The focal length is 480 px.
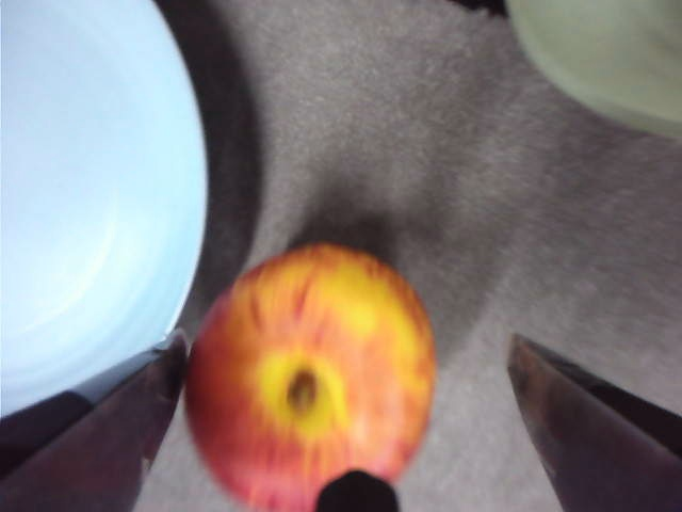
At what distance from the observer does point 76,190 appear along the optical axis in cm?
17.4

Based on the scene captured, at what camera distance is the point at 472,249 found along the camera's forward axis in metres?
0.177

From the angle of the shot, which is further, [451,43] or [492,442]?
[451,43]

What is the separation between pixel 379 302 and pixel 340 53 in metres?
0.099

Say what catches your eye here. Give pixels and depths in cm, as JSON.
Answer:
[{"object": "blue plate", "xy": [85, 191], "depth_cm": 17.4}, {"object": "apple", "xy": [309, 373], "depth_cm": 11.5}]

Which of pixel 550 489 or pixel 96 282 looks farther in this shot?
pixel 96 282

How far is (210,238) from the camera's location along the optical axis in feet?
0.595

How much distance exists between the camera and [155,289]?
167 millimetres

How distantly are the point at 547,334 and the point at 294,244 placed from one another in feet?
0.328

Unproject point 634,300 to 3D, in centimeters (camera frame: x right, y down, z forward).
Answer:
(10.5, 1.7, 17.7)

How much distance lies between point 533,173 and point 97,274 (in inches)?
6.45

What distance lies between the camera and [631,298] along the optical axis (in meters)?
0.177

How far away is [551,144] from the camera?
0.173 metres

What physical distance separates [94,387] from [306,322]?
0.157 ft

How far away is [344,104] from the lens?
0.568ft

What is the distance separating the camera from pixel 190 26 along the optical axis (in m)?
0.173

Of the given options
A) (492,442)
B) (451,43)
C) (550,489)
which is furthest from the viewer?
(451,43)

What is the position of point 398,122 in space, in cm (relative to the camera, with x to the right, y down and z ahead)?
(1.7, -4.8, 17.3)
